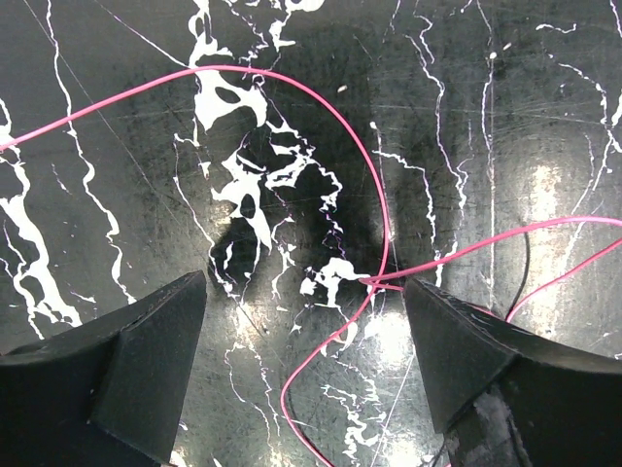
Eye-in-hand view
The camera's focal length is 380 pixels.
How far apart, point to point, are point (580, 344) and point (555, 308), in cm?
approximately 2.1 cm
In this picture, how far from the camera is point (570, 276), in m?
approximately 0.153 m
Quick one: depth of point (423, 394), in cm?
approximately 17.1 cm
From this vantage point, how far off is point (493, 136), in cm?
approximately 14.1 cm
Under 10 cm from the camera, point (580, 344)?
no
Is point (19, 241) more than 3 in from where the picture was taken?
yes
